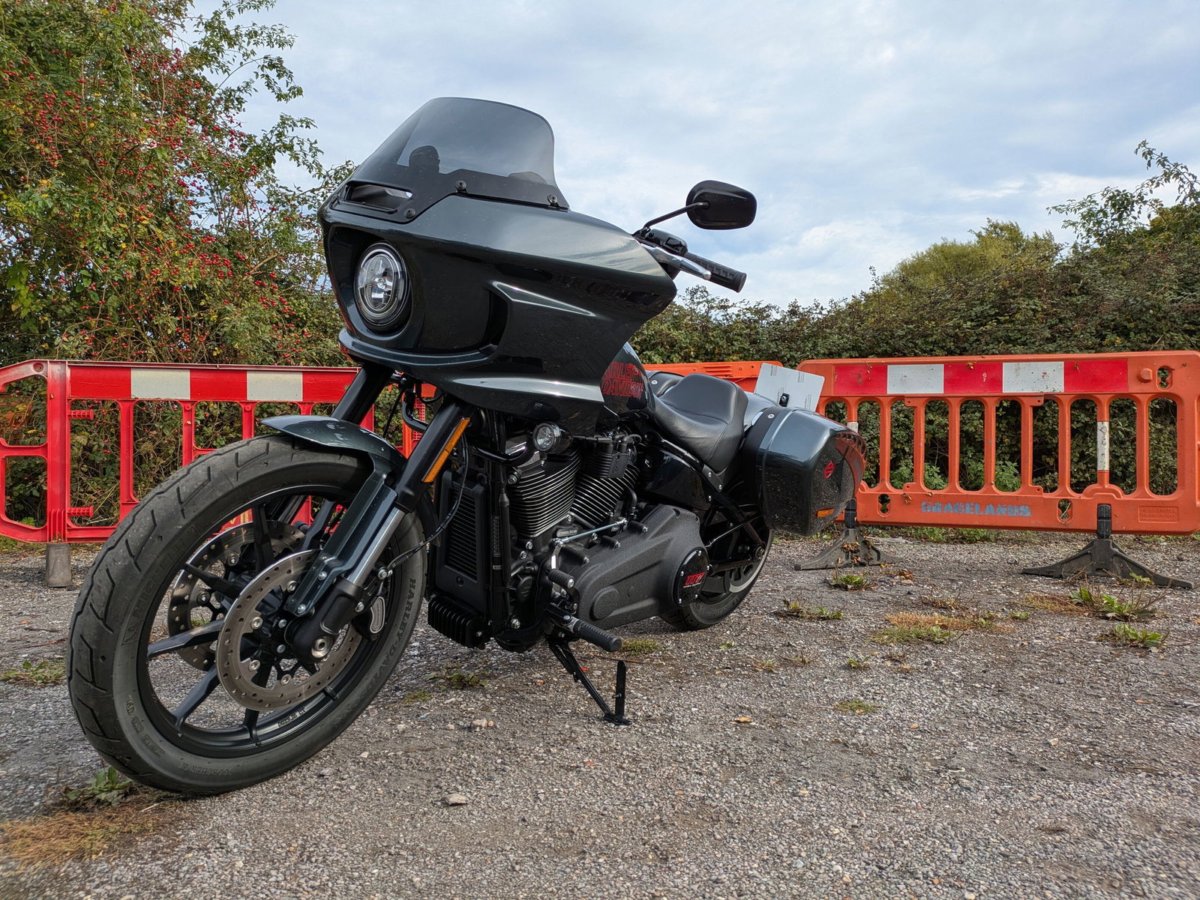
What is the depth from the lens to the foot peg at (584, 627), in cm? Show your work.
Edges: (545, 611), (621, 646)
True size across the view ~ 19.1 cm
Apparent size = sqrt((621 - 545)**2 + (646 - 611)**2) = 84 px
Focal length ~ 870 px
Depth = focal length * true size / apparent size = 870 * 19.1 / 84 = 197.8 cm
